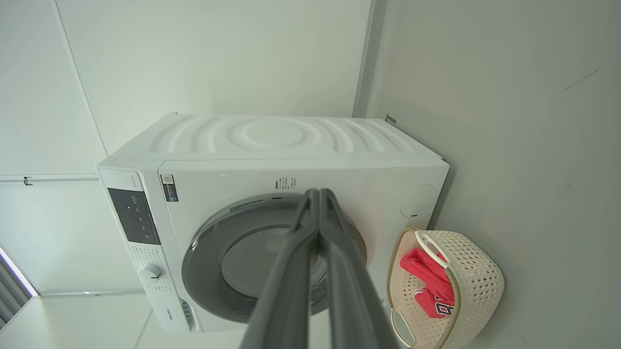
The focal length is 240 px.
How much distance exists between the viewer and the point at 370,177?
548mm

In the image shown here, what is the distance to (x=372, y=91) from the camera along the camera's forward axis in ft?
3.447

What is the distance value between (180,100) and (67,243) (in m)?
0.979

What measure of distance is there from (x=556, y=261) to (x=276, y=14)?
1.109 m

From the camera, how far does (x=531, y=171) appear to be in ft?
1.341

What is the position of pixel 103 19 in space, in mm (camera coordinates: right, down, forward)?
(-710, -599, 756)

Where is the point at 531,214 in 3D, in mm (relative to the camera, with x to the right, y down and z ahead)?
(393, 37, 408)

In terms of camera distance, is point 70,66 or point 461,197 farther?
point 70,66

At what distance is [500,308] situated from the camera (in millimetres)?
456

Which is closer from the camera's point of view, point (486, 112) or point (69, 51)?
point (486, 112)

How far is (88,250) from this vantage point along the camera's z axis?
1.183 meters

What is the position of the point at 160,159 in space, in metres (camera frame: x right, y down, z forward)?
(-0.353, -0.083, 0.547)

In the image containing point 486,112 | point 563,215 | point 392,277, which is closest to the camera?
point 563,215

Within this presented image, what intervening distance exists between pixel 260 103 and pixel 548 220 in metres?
1.011

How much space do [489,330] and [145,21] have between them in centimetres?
134.4

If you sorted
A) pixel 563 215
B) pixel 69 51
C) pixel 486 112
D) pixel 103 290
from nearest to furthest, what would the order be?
pixel 563 215 < pixel 486 112 < pixel 69 51 < pixel 103 290

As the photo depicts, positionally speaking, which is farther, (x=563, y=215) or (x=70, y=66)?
(x=70, y=66)

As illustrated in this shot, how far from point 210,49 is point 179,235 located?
2.398 feet

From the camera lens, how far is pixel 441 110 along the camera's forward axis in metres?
0.657

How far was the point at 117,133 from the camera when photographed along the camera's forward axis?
3.154 feet

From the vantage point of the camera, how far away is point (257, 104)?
3.410 feet

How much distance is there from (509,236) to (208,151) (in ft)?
2.253

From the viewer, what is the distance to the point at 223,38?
890 mm
